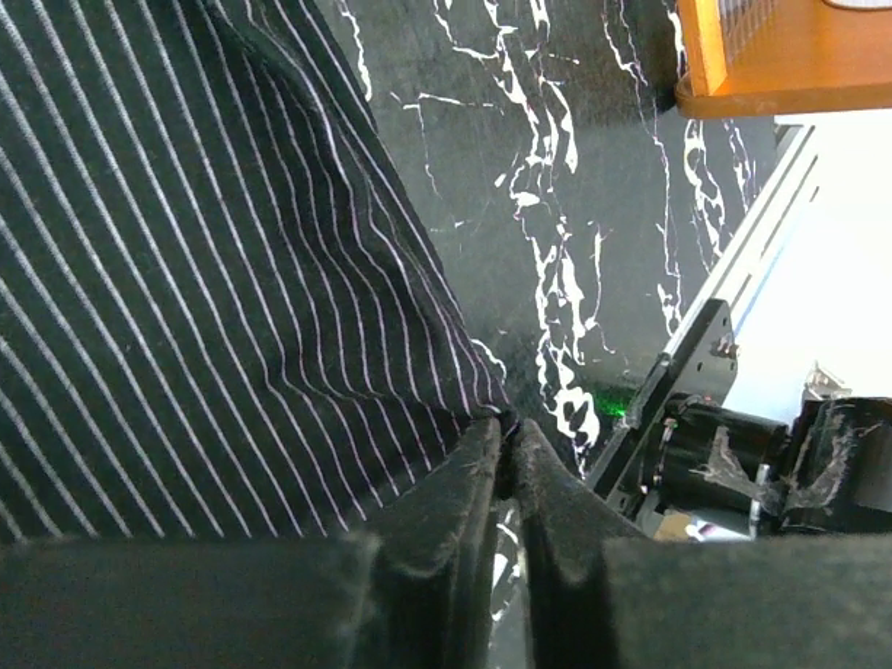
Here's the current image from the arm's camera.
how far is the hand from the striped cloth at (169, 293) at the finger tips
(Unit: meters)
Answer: 0.082 meters
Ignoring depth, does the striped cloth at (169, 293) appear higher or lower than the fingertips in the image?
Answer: higher
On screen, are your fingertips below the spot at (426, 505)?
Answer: no
